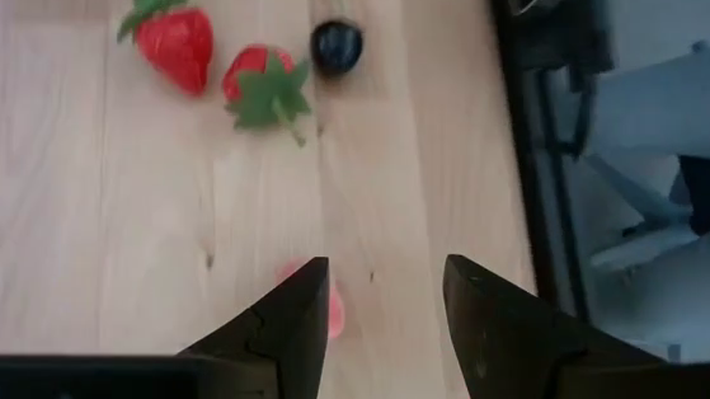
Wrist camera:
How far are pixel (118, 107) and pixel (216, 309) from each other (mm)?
100 millimetres
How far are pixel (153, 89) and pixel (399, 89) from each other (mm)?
116 millimetres
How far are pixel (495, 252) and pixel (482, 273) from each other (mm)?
110 millimetres
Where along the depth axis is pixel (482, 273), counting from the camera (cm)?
9.3 centimetres
